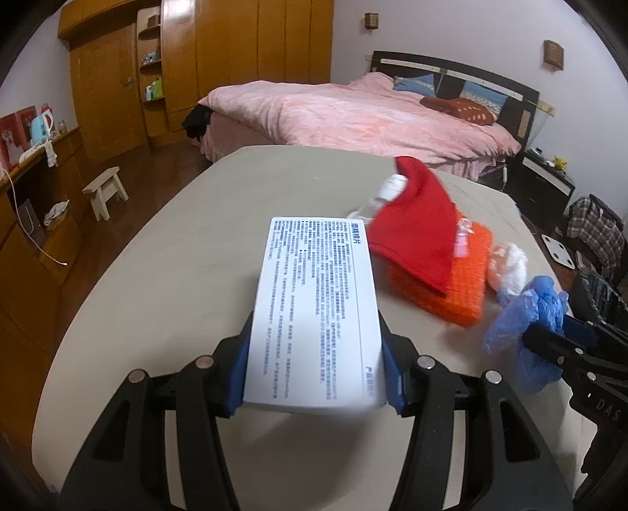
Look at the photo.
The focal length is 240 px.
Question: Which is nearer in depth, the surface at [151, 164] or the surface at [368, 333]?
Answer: the surface at [368, 333]

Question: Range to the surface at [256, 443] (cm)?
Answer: about 10.8cm

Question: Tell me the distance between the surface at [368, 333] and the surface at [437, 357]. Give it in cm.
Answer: about 9.7cm

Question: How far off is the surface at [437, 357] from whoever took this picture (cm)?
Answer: about 15.1cm

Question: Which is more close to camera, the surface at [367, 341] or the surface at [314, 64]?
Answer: the surface at [367, 341]

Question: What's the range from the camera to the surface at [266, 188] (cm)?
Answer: about 31.4cm

